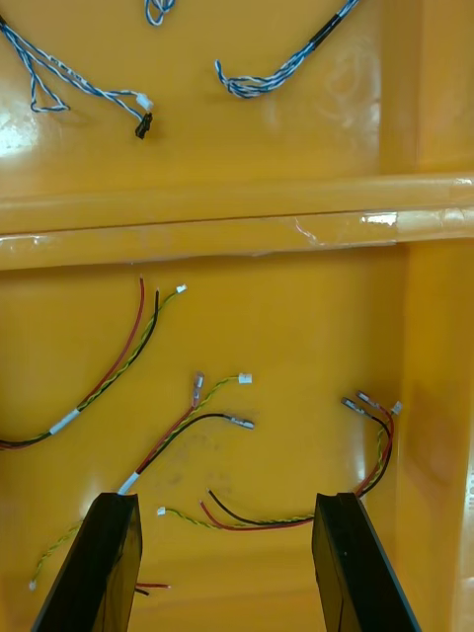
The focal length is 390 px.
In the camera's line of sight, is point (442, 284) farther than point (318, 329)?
No

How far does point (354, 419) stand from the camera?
27.5 cm

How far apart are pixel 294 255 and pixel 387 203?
0.076 m

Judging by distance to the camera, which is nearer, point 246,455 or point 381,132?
point 381,132

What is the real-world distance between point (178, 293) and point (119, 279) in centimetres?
3.7

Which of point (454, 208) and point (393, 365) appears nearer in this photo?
point (454, 208)

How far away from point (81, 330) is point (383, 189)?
19.1 centimetres

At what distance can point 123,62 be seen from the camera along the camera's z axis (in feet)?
0.701

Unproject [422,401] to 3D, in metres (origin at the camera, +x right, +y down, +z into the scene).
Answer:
(0.126, 0.056, 0.252)

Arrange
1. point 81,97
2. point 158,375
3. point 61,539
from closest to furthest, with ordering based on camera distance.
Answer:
point 81,97 → point 158,375 → point 61,539

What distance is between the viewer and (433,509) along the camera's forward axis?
24.7 centimetres

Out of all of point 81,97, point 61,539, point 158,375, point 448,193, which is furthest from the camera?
point 61,539

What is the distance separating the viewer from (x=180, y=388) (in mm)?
261

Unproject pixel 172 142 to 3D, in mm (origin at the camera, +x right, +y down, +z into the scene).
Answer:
(-33, -101, 225)

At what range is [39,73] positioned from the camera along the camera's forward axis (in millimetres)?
212

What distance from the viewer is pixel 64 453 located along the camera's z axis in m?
0.266

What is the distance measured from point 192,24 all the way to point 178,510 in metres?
0.310

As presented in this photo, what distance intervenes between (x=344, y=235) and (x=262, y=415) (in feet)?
0.464

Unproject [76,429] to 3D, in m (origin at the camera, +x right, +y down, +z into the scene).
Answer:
(-0.103, 0.077, 0.263)

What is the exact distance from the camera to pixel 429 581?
260mm

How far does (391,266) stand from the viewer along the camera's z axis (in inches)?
9.95

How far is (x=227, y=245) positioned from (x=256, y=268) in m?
0.071

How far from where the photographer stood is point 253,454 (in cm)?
27.6
